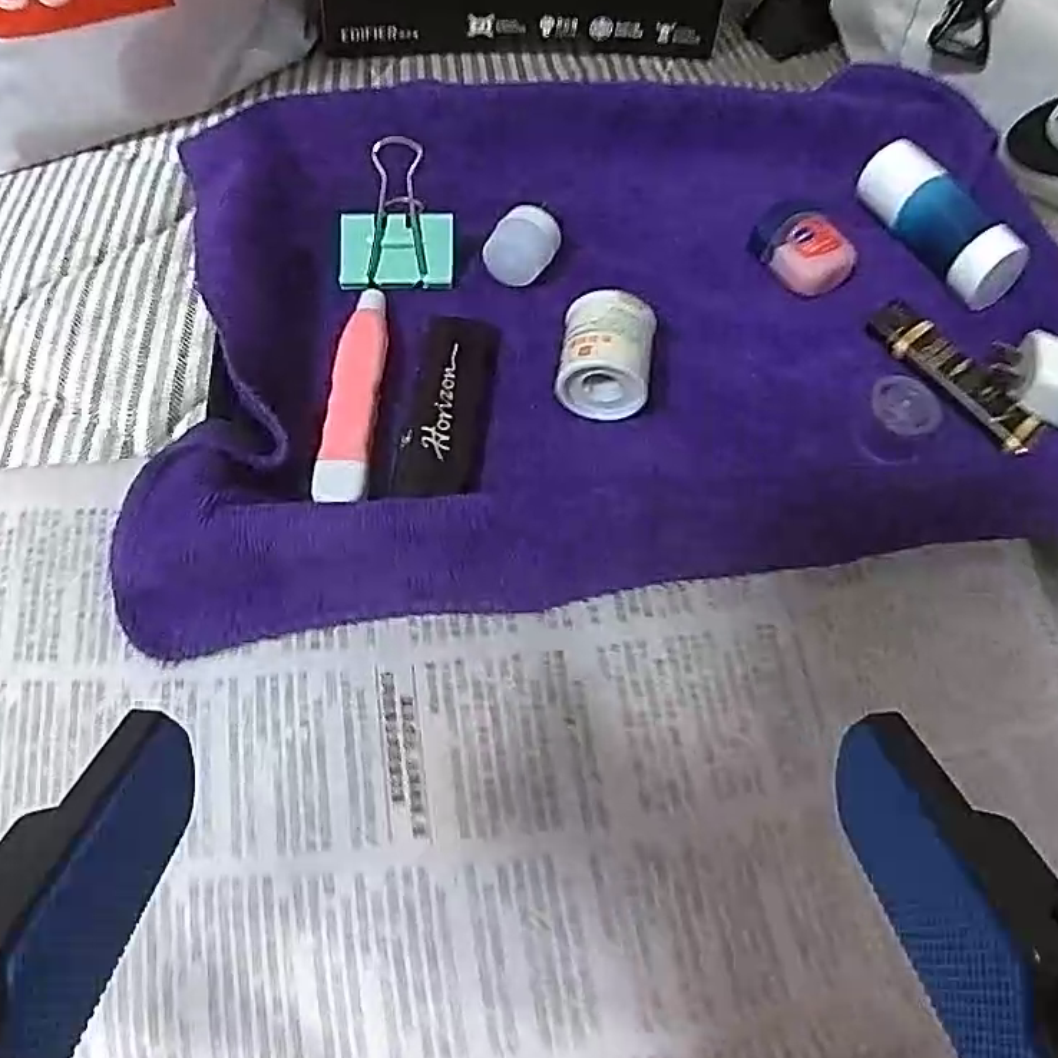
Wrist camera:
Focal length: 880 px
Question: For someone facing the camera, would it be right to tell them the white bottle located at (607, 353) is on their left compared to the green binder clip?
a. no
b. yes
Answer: b

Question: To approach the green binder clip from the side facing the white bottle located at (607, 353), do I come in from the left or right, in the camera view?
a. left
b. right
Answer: b

